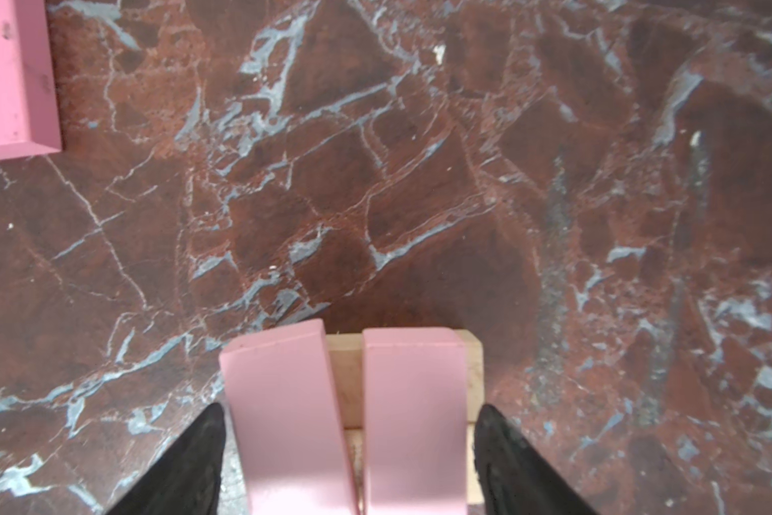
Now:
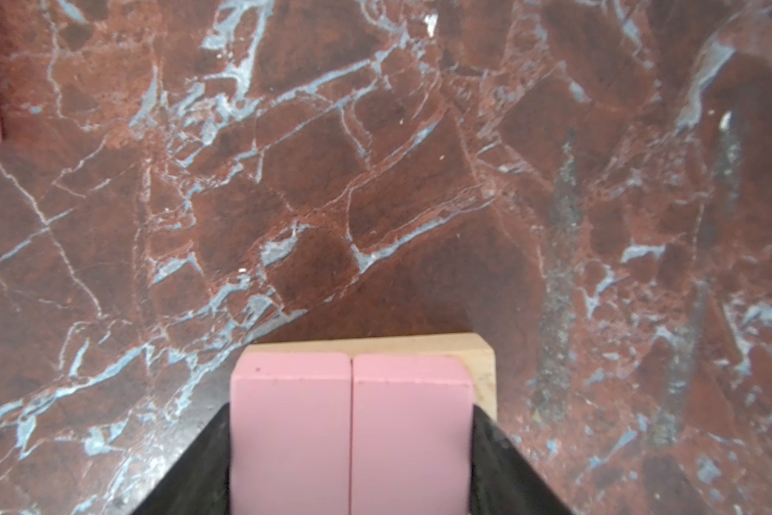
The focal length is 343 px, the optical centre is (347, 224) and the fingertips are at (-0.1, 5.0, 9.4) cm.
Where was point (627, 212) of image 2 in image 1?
[611, 217]
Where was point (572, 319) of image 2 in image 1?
[564, 312]
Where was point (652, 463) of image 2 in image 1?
[637, 443]
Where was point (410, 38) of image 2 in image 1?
[422, 65]
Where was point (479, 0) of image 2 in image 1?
[481, 33]
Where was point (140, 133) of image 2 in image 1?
[184, 145]
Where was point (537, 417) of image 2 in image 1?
[534, 401]
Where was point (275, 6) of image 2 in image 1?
[304, 37]
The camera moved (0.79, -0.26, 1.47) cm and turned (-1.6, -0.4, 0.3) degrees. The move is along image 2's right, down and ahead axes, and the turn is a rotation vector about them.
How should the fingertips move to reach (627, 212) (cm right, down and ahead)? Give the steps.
Match in image 1: (611, 217)
Lens distortion: small, but non-square pixels can throw off triangulation
Estimated depth ~ 11.4 cm
Right of the camera = (x - centre x) * depth / focal length = (627 - 347) * 11.4 / 343 = 9.3 cm
Down from the camera = (y - centre y) * depth / focal length = (212 - 224) * 11.4 / 343 = -0.4 cm
From the fingertips = (right, down, depth) - fingertips = (9.3, -0.4, 11.4) - (-0.1, 5.0, 9.4) = (9.4, -5.4, 2.0) cm
Would closing now pinch that exact spot? no
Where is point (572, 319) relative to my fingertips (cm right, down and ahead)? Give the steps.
Match in image 1: (564, 312)
Lens distortion: small
Corrected for the turn = (564, 312) rotated by (1.6, 0.4, -0.3) degrees = (566, 301)
Disparity in y = 301 - 319 = -18 px
Pixels from centre = 301 - 224 = 77 px
Depth = (focal length * move down - pixels from centre * move ahead) / disparity = (343 * (-0.26) - 77 * 1.47) / (-18) = (-89.18 - 113.19) / (-18) = -202.37 / (-18) = 11.2 cm
Right of the camera ~ 7.4 cm
Down from the camera ~ 2.9 cm
From the fingertips = (right, down, depth) - fingertips = (7.4, 2.9, 11.2) - (-0.1, 5.0, 9.4) = (7.5, -2.1, 1.8) cm
Would closing now pinch that exact spot? no
